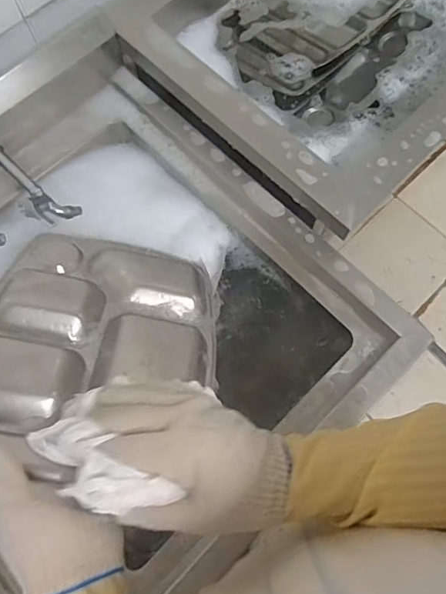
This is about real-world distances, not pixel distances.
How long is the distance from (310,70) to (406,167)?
0.330m

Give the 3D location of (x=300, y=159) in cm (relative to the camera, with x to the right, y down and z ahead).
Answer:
(12.0, -21.4, 77.4)

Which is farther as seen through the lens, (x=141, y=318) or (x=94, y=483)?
(x=141, y=318)

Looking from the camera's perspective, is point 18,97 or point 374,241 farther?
point 374,241

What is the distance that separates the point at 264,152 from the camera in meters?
0.780

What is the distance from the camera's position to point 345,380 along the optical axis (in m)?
0.770

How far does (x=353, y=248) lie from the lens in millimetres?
1650

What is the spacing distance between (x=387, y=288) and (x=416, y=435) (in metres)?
1.313

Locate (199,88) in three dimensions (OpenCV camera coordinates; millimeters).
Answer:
(-38, -340, 800)

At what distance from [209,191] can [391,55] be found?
545mm

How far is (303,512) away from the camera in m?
0.427

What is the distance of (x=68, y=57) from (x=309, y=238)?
524 millimetres

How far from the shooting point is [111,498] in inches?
16.64

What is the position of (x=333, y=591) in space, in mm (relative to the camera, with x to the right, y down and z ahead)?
(73, 192, 362)

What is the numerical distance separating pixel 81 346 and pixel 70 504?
0.591 ft

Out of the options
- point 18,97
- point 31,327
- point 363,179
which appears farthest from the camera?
point 18,97

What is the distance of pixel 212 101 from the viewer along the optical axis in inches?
31.36

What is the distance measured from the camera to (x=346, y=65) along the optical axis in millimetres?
1033

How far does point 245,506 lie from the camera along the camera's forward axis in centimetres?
42.8

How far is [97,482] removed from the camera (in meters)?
0.423

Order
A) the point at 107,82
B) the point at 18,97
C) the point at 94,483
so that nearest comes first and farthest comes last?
the point at 94,483
the point at 18,97
the point at 107,82

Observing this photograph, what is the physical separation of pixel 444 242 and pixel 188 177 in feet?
3.806
